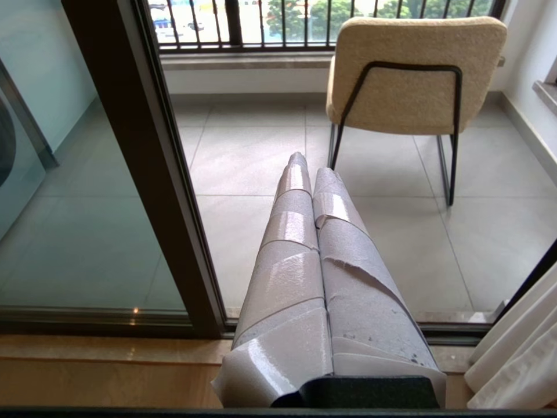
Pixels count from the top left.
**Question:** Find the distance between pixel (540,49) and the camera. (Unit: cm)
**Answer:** It's roughly 181.4 cm from the lens.

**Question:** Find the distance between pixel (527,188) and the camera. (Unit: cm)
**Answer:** It's roughly 172.9 cm from the lens.

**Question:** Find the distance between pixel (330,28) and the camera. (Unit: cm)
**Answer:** It's roughly 218.4 cm from the lens.

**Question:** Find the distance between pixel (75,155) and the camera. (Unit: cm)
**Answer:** It's roughly 74.8 cm from the lens.

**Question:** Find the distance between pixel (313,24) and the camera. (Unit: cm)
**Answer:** It's roughly 217.3 cm from the lens.

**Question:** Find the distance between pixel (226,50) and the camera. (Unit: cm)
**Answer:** It's roughly 228.1 cm from the lens.

